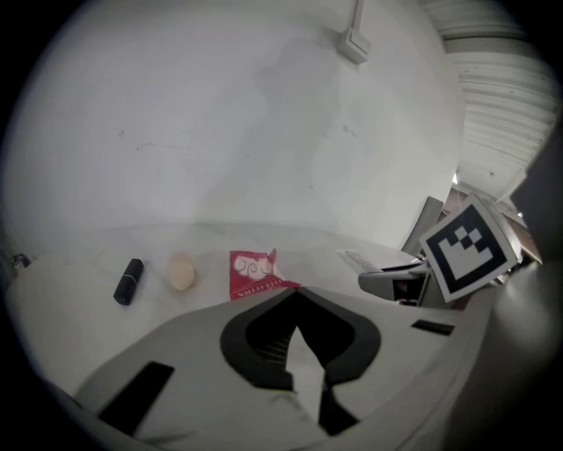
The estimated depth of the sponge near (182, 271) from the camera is 0.16 m.
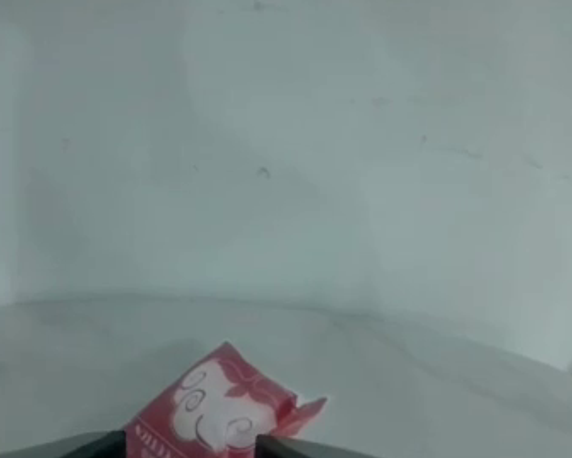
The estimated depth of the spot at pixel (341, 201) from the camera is 0.24 m.
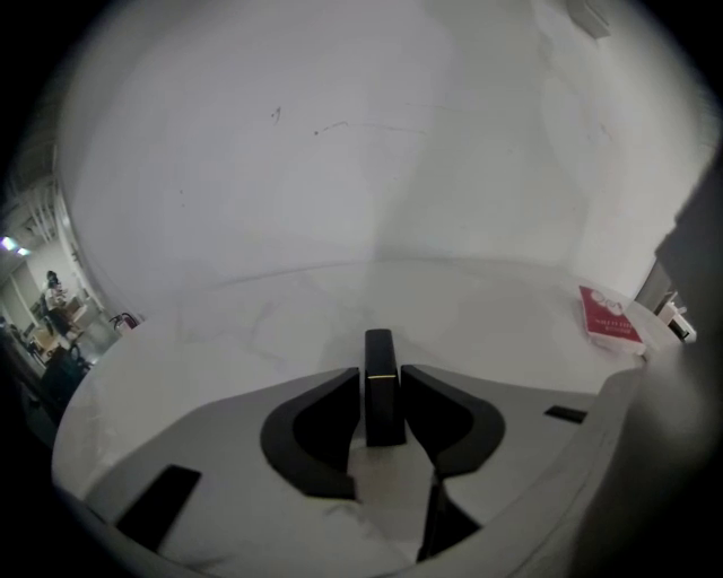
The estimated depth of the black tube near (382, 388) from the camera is 0.09 m.
